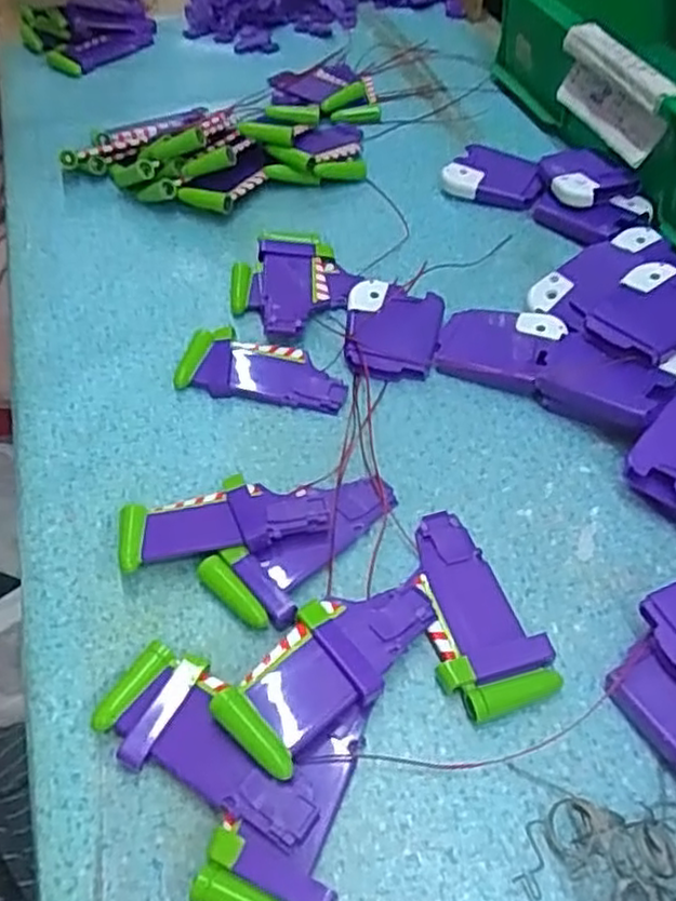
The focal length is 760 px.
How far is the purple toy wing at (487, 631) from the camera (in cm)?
30.9
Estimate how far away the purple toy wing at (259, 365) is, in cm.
40.4
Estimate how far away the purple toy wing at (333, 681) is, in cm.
28.8
